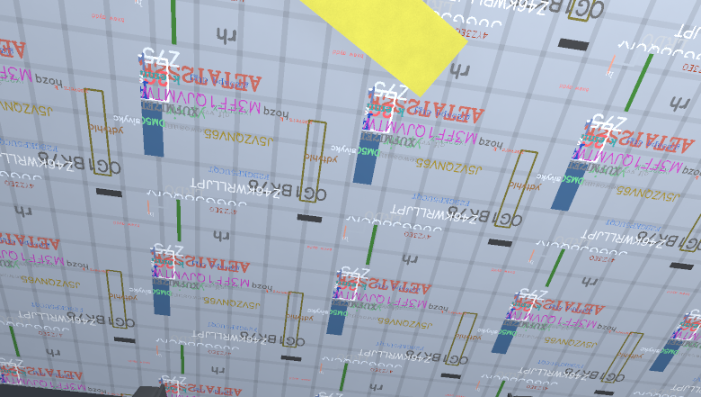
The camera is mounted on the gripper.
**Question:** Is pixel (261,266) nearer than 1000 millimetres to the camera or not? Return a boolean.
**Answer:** true

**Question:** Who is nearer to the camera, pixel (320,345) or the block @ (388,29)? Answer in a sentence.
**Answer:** The block @ (388,29) is closer.

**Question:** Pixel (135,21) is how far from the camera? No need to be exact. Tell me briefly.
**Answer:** Estimated at 391 millimetres.

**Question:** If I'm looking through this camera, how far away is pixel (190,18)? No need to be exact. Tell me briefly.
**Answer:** Looks like 391 millimetres.

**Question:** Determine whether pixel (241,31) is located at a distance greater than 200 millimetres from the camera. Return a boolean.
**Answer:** true

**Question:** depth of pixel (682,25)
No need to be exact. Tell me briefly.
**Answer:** Roughly 401 millimetres from the viewpoint.

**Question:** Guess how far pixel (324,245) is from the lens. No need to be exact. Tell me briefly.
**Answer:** Roughly 501 millimetres.

